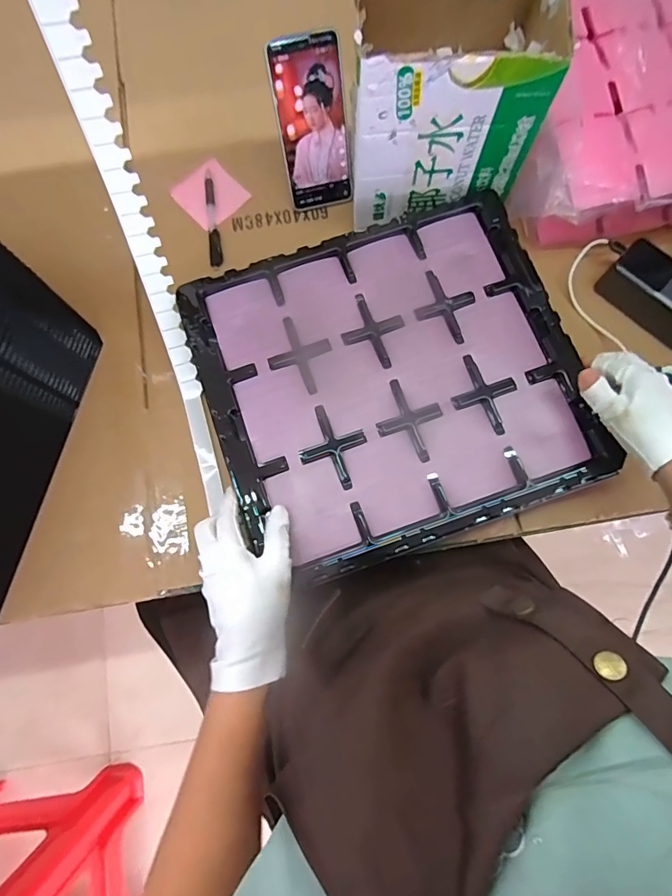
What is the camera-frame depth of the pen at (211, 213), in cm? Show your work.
Opposite edges: (205, 171), (217, 268)
Physical size across the view: about 12.4 cm
Size in pixels = sqrt((217 - 205)^2 + (268 - 171)^2) = 98 px
Focal length: about 460 px
Distance from the camera = focal length * physical size / size in pixels = 460 * 12.4 / 98 = 58.2 cm
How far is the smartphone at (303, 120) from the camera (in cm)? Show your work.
Opposite edges: (298, 35), (328, 206)
Physical size across the view: about 19.9 cm
Size in pixels = sqrt((328 - 298)^2 + (206 - 35)^2) = 174 px
Distance from the camera = focal length * physical size / size in pixels = 460 * 19.9 / 174 = 52.6 cm
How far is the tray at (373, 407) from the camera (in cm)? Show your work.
Opposite edges: (222, 458), (577, 350)
Physical size across the view: about 38.3 cm
Size in pixels = sqrt((577 - 222)^2 + (458 - 350)^2) = 371 px
Distance from the camera = focal length * physical size / size in pixels = 460 * 38.3 / 371 = 47.5 cm
